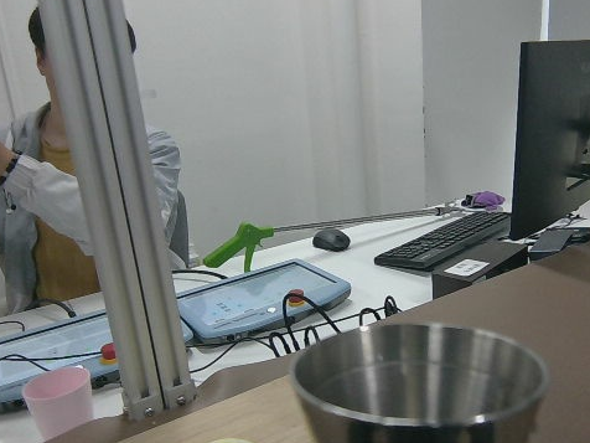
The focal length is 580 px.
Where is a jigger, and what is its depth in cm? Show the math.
Pixel: (405, 438)
Edge pixels: (312, 434), (528, 434)
Size in the image = 528 − 312 = 216 px
Physical size ≈ 3.7 cm
Depth = focal length × physical size ÷ size in the image = 580 × 3.7 ÷ 216 = 9.9 cm
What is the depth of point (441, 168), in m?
2.542
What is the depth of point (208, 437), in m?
0.524
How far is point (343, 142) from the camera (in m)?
2.743
